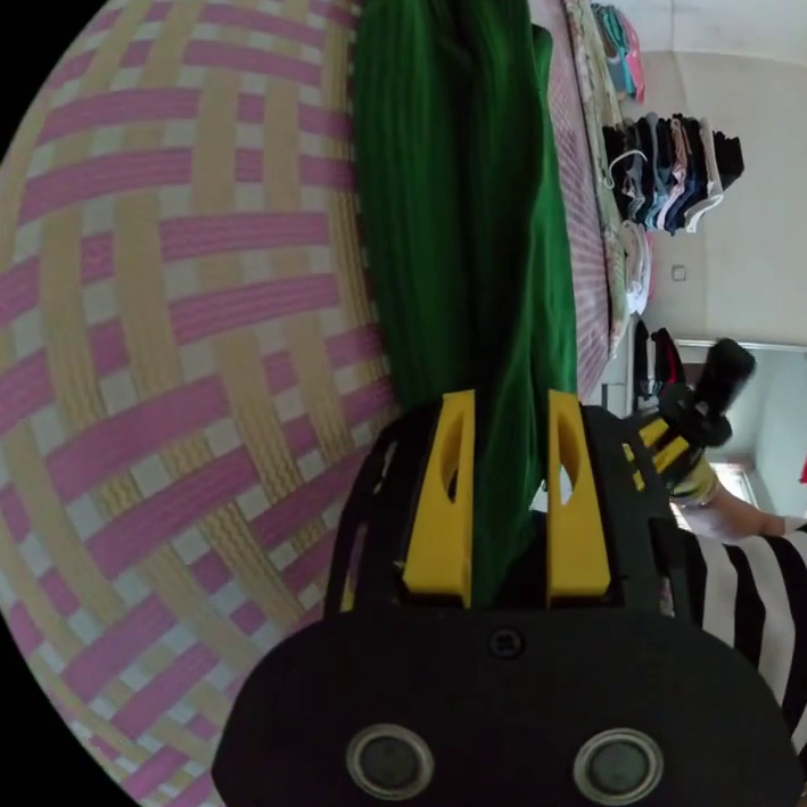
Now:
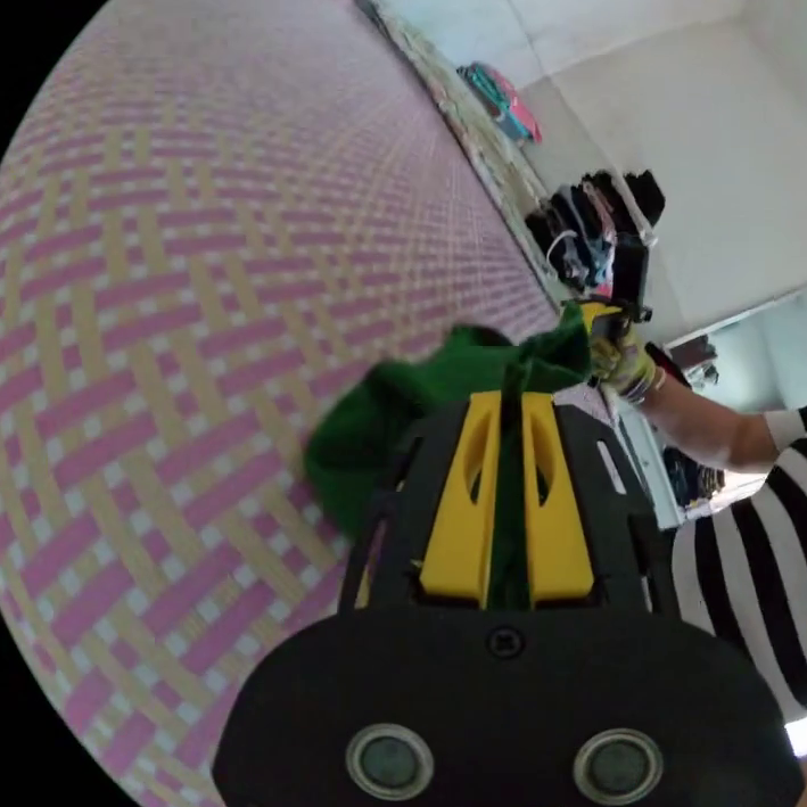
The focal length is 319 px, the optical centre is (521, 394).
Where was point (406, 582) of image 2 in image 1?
on the gripper
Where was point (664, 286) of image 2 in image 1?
[700, 284]
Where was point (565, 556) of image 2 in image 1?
moved
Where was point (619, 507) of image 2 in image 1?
on the gripper
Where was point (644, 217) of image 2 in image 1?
[718, 173]
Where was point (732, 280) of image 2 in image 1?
[766, 309]
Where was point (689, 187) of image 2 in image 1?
[761, 205]
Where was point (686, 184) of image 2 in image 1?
[760, 202]
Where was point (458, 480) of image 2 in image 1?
moved
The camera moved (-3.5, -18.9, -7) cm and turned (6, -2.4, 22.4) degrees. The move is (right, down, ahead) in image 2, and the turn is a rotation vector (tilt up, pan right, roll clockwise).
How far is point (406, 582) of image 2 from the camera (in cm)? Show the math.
Same point in image 1: it moves with the camera, so can't triangulate
Depth ≈ 6.0 cm
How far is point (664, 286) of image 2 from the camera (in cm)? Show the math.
Same point in image 1: (700, 284)
Lens distortion: too large to triangulate
Depth ≈ 176.9 cm
